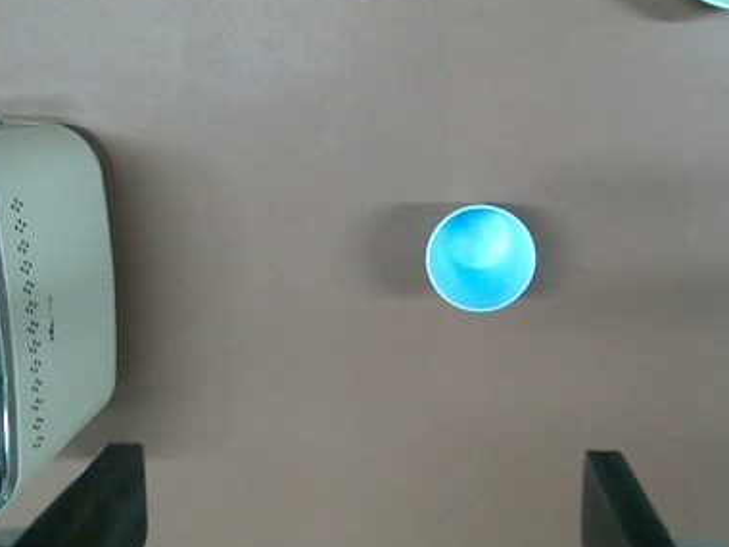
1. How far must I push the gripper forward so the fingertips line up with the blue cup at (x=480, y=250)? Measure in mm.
437 mm
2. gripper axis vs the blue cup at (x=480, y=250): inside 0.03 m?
nope
